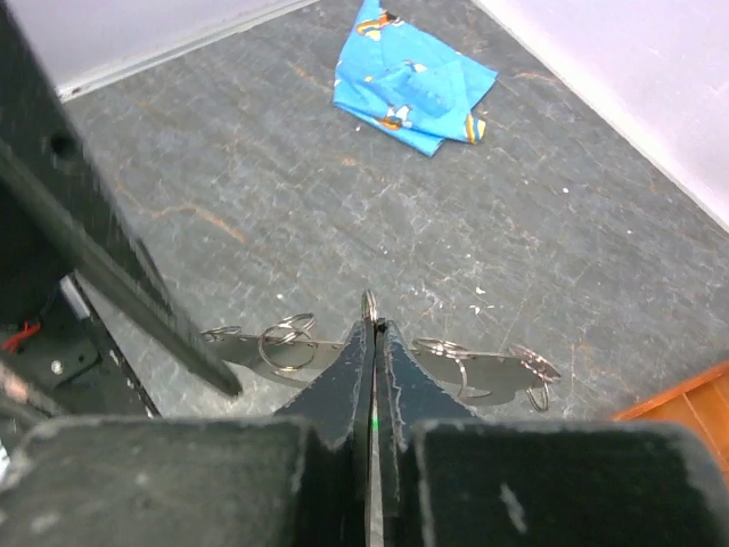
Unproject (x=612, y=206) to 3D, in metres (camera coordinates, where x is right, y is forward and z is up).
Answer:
(0.331, 0.644, 0.089)

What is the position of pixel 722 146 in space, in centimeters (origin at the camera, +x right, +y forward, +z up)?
(47.3, 62.8, 16.8)

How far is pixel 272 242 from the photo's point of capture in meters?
0.565

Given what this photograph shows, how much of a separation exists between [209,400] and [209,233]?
0.188 m

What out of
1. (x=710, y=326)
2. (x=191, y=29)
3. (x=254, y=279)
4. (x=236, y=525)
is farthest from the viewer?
(x=191, y=29)

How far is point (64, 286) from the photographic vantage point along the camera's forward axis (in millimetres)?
507

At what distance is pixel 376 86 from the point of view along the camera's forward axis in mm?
630

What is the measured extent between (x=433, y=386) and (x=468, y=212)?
0.542 meters

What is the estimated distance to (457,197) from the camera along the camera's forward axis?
2.037 ft

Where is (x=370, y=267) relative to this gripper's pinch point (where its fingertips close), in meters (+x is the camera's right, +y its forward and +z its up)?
(0.004, 0.416, 0.024)

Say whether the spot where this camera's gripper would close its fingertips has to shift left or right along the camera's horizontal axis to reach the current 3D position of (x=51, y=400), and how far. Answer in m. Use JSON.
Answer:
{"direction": "left", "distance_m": 0.079}

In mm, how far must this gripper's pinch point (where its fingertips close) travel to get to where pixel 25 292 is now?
116

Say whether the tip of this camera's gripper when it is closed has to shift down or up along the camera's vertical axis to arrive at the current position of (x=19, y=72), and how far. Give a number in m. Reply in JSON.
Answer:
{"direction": "up", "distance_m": 0.064}

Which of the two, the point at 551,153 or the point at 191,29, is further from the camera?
the point at 191,29

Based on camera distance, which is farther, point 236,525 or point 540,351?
point 540,351

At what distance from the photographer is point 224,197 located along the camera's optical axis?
584 mm

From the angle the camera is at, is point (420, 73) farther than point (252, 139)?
Yes

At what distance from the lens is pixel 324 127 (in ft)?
2.114

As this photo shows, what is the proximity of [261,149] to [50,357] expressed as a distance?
323 millimetres

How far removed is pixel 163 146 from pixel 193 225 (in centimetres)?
11.9

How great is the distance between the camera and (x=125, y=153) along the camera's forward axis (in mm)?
595

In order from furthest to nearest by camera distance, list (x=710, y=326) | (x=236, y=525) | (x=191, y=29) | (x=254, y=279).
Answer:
(x=191, y=29)
(x=710, y=326)
(x=254, y=279)
(x=236, y=525)

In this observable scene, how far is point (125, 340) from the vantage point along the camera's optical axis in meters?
0.502

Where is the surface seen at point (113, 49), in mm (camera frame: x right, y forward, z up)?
(-347, 690, 310)

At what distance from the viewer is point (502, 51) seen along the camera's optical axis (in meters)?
0.748

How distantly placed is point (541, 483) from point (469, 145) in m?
0.669

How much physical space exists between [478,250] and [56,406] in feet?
1.706
